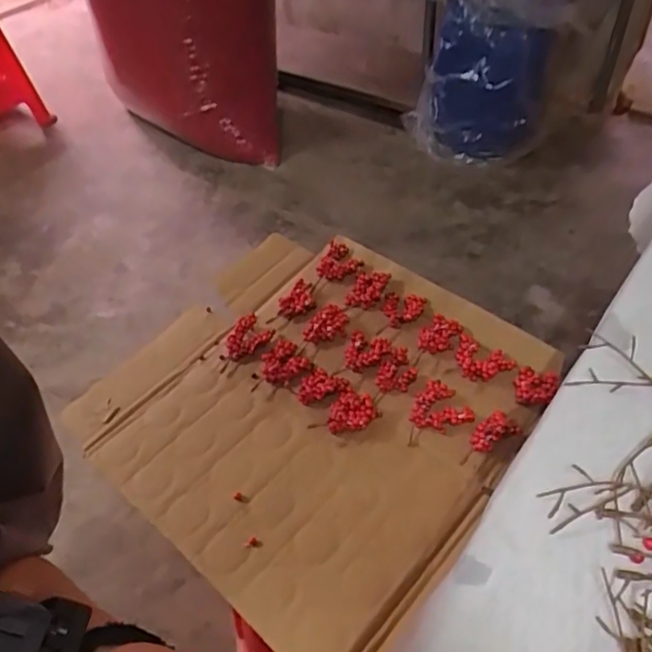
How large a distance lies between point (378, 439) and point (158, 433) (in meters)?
0.272

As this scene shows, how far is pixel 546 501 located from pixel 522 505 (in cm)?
1.5

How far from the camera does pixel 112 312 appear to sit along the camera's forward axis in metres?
1.654

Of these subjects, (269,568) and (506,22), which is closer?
(269,568)

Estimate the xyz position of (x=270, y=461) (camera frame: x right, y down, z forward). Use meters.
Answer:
(-0.064, 0.158, 0.699)

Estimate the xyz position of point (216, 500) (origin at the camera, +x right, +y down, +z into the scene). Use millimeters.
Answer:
(-121, 194, 669)

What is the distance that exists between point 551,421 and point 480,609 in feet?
0.448

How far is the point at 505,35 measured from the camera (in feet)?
5.316

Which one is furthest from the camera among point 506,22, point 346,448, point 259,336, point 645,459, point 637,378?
point 506,22

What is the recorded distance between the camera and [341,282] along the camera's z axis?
0.879m

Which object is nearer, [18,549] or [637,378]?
[18,549]

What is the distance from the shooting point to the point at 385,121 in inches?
85.64

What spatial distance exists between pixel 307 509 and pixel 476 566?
34.7 cm

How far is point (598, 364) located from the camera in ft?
1.364

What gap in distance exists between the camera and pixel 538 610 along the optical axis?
316 millimetres

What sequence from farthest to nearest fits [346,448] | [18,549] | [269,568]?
[346,448] → [269,568] → [18,549]

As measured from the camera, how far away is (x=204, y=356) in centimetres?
81.5

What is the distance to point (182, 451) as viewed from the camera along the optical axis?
0.724 meters

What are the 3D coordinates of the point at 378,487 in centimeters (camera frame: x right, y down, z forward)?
(5.9, 18.0, 66.9)

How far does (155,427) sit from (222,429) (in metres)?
0.086

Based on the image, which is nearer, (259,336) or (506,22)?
(259,336)

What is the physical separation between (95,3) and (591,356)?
2.152m

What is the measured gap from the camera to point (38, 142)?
2282 mm
